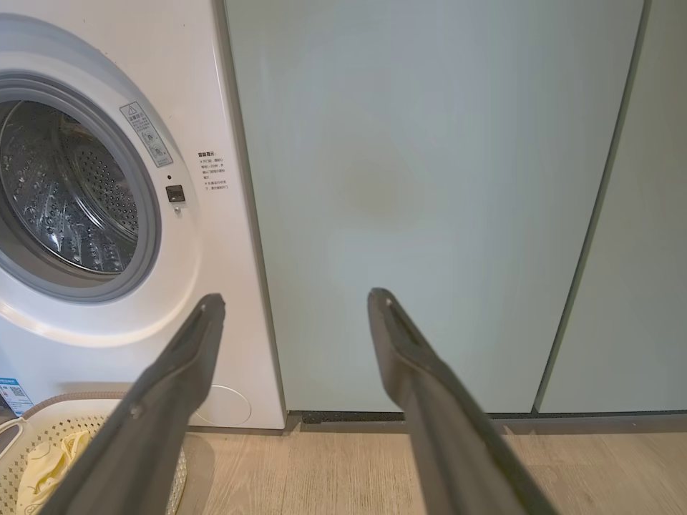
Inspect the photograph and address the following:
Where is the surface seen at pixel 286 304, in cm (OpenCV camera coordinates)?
(-8.2, 6.8, 50.0)

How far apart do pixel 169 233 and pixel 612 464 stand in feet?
2.648

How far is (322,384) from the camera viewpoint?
0.574 meters

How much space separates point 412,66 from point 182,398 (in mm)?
392

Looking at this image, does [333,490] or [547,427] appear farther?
[547,427]

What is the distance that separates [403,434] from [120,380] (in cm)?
52.5

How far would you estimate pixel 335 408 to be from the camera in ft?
1.975

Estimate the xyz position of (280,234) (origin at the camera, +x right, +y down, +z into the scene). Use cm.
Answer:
(-8.1, -3.0, 44.9)

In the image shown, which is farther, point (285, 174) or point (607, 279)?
point (607, 279)

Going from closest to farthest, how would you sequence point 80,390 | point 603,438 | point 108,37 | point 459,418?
point 459,418, point 108,37, point 80,390, point 603,438

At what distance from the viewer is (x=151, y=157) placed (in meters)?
0.413

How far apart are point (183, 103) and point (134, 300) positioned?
321 millimetres

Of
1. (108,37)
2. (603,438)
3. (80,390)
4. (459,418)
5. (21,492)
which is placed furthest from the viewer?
(603,438)

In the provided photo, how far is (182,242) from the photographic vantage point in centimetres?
46.8

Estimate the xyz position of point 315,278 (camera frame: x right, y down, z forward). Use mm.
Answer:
(-39, 29, 481)

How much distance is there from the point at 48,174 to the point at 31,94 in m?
0.139

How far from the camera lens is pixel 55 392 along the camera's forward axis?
596 millimetres

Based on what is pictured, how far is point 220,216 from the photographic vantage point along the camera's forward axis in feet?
1.423

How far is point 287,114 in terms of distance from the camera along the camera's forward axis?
0.384 metres

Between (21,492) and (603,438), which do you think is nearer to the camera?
(21,492)

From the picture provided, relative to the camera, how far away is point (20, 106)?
40.1cm

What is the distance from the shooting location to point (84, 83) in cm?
37.0

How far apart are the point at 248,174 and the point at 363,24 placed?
0.661 feet
